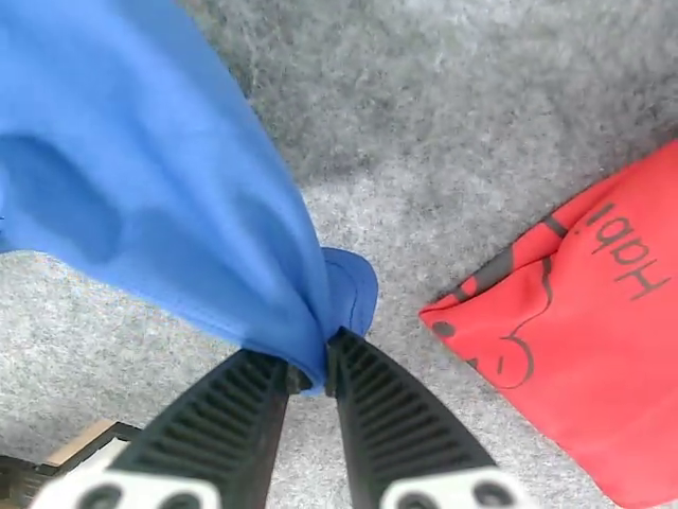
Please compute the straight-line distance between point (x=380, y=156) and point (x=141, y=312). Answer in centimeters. 13.5 cm or so.
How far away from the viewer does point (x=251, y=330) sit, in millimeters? Around 120 mm.
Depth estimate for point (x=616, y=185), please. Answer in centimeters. The depth is 18.0 cm.
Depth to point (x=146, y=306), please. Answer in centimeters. Depth: 22.8 cm.
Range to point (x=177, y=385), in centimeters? Roughly 24.7 cm from the viewpoint.
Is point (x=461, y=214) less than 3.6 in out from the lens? no
